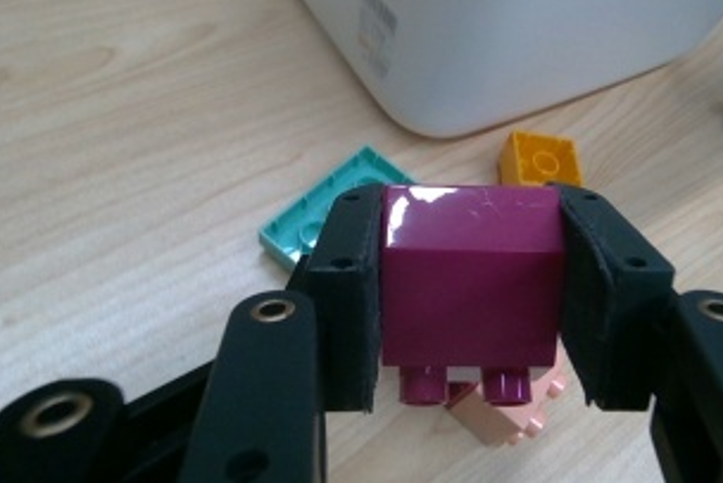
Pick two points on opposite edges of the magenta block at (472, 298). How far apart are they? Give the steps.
Physical size ≈ 3.4 cm
Edges: (472, 186), (472, 365)
Size in pixels = 365 − 186 = 179 px
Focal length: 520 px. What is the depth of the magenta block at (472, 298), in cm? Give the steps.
Distance from the camera = focal length × physical size ÷ size in pixels = 520 × 3.4 ÷ 179 = 9.9 cm
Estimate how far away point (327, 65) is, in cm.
27.2
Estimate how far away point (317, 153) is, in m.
0.239
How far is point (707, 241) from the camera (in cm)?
26.6
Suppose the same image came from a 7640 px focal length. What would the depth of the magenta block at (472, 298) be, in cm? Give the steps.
Distance from the camera = focal length × physical size ÷ size in pixels = 7640 × 3.4 ÷ 179 = 145.1 cm
